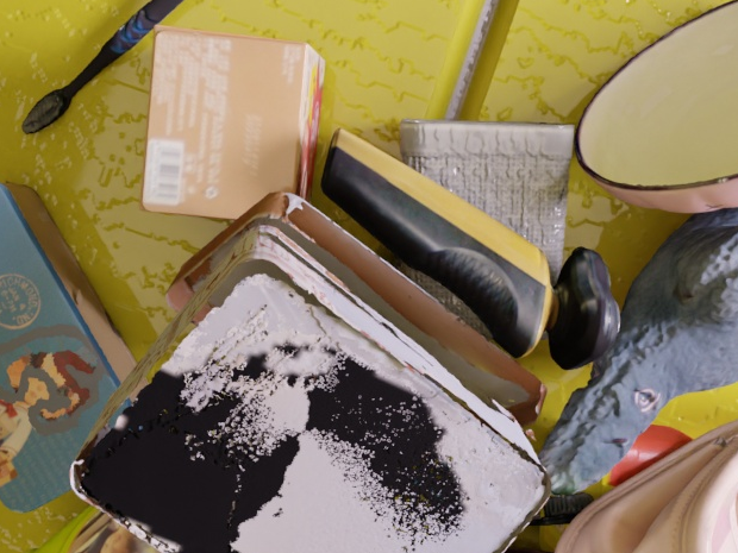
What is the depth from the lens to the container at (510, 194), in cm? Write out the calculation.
Opposite edges: (485, 121), (485, 334)
Actual span parallel to the image plane ≈ 11.6 cm
Apparent span = 334 − 121 = 213 px
Focal length ≈ 1090 px
Distance = focal length × actual span ÷ apparent span = 1090 × 11.6 ÷ 213 = 59.4 cm
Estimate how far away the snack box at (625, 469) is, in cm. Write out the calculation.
Opposite edges: (532, 527), (676, 428)
Actual span parallel to the image plane ≈ 9.8 cm
Apparent span = √((676 − 532)² + (527 − 428)²) = 175 px
Distance = focal length × actual span ÷ apparent span = 1090 × 9.8 ÷ 175 = 61.0 cm
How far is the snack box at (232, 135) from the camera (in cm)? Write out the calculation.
Opposite edges: (228, 34), (228, 220)
Actual span parallel to the image plane ≈ 9.9 cm
Apparent span = 220 − 34 = 186 px
Distance = focal length × actual span ÷ apparent span = 1090 × 9.9 ÷ 186 = 58.0 cm
